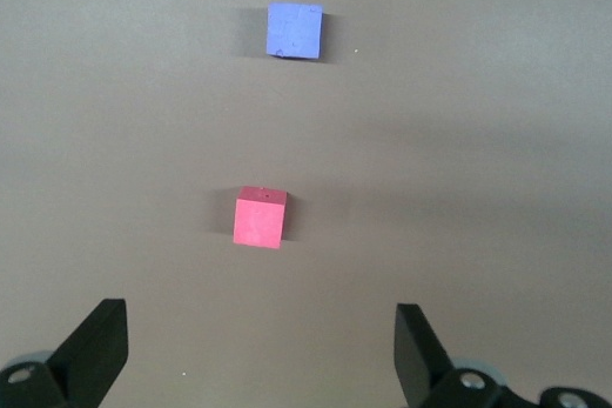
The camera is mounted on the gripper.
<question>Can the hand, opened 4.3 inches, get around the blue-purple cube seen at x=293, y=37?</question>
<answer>yes</answer>
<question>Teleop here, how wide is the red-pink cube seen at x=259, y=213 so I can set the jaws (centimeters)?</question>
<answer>The span of the red-pink cube seen at x=259, y=213 from edge to edge is 6.2 centimeters.</answer>
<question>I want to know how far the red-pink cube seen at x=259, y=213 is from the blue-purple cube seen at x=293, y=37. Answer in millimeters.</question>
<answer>The actual distance between the red-pink cube seen at x=259, y=213 and the blue-purple cube seen at x=293, y=37 is close to 217 millimeters.</answer>
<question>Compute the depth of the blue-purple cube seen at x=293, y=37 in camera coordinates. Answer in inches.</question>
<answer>Looking through the camera, the blue-purple cube seen at x=293, y=37 is about 20.6 inches away.</answer>
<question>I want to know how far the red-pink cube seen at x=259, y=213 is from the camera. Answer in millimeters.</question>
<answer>The range from the camera to the red-pink cube seen at x=259, y=213 is 569 millimeters.</answer>
